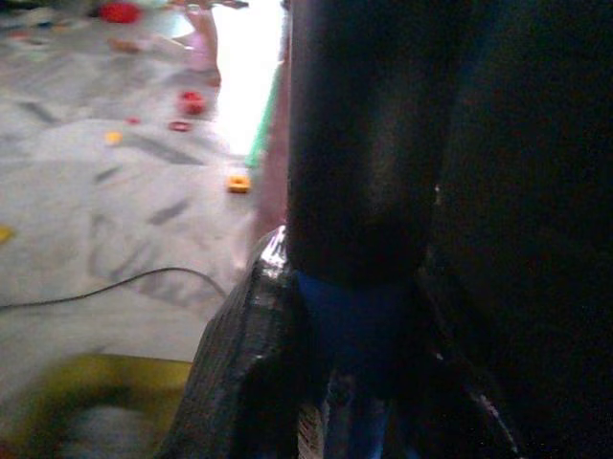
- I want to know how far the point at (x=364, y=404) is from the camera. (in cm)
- 7.1 cm
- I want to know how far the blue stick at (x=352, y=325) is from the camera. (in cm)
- 6.4 cm
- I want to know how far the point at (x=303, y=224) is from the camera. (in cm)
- 6.2 cm
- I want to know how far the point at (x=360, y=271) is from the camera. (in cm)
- 6.0 cm
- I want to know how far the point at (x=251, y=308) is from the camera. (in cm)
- 6.2 cm
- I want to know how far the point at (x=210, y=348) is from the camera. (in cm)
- 6.2 cm
